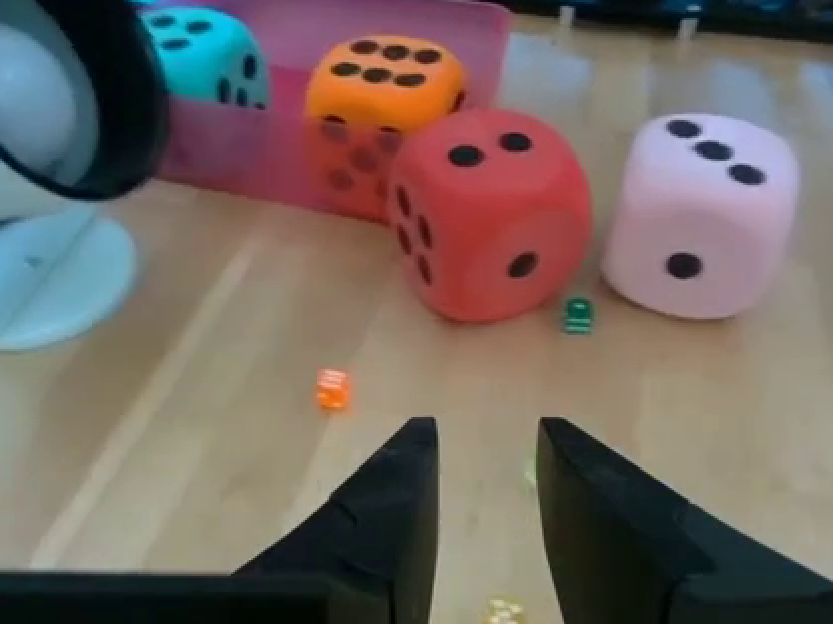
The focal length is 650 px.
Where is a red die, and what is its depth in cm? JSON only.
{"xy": [490, 193], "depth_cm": 31.1}
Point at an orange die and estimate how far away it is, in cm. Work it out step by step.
Location: (388, 79)
Edge pixels: (315, 72), (465, 92)
Size in pixels = sqrt((465 - 315)**2 + (92 - 72)**2) = 151 px
Actual size ~ 9.5 cm
Distance from the camera = focal length * actual size / size in pixels = 650 * 9.5 / 151 = 40.9 cm
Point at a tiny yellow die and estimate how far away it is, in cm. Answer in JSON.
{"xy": [504, 614], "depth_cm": 24.8}
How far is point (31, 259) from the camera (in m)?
0.371
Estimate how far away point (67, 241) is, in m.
0.381
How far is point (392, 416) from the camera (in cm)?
31.1
